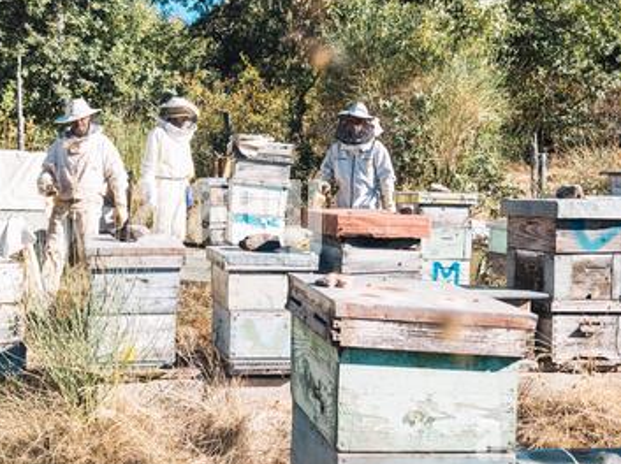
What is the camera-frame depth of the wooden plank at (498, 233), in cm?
633.2
